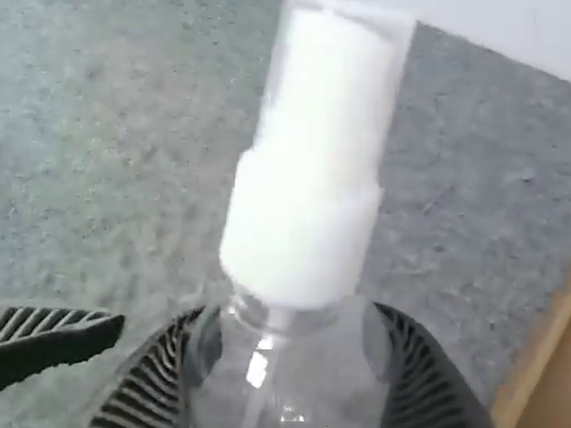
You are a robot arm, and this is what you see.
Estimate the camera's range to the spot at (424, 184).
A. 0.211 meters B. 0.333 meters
B

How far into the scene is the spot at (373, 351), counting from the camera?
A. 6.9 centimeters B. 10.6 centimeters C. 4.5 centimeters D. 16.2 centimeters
B

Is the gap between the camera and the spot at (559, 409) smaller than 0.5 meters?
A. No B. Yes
B

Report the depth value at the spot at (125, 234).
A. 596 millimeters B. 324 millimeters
B

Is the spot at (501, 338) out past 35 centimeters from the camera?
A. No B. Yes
A

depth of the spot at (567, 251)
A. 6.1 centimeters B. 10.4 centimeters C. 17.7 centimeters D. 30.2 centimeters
D

